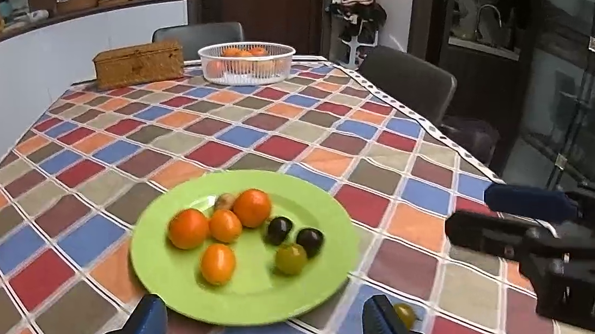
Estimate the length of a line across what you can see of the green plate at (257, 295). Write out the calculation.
Real span ≈ 21.5 cm
Edges: (131, 248), (357, 248)
Apparent span = 357 - 131 = 226 px
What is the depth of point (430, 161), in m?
0.493
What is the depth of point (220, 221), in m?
0.320
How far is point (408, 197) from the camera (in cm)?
41.0
